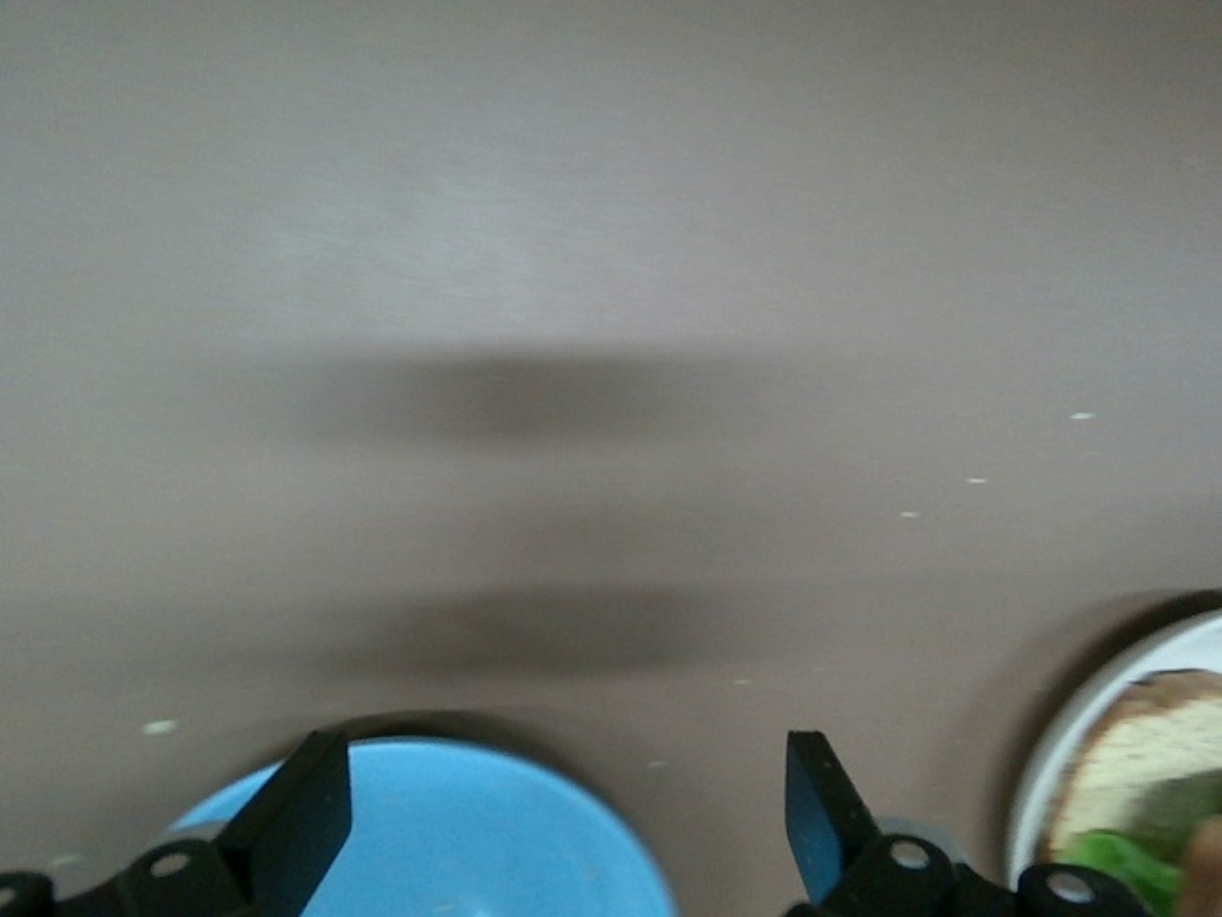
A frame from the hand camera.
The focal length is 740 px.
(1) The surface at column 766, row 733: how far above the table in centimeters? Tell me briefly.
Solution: Its height is 0.0 cm.
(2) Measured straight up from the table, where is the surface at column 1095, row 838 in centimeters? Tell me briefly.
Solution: Its height is 2.7 cm.
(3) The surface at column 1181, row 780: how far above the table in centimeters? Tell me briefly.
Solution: It's 2.3 cm up.
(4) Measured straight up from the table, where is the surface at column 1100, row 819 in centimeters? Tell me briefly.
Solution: Its height is 2.3 cm.
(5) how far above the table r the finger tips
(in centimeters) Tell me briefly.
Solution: I'd estimate 10.5 cm.
